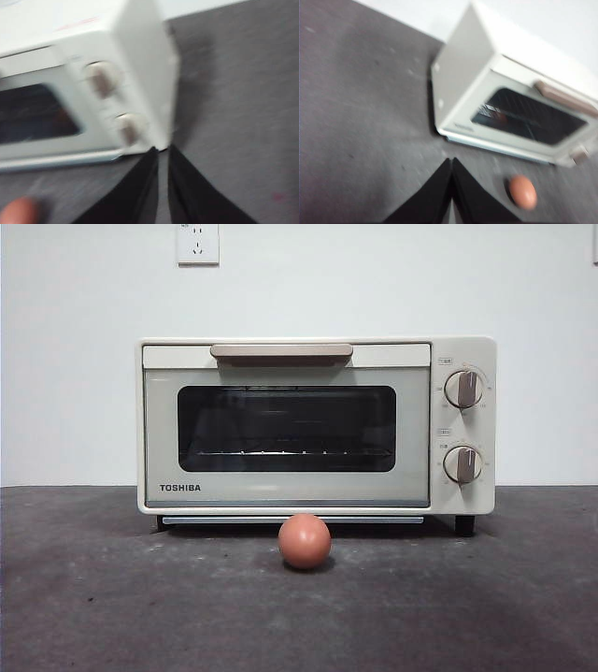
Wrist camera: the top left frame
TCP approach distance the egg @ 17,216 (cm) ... 16.5
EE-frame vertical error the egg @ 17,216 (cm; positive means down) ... 20.1
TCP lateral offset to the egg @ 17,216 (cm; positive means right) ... -17.2
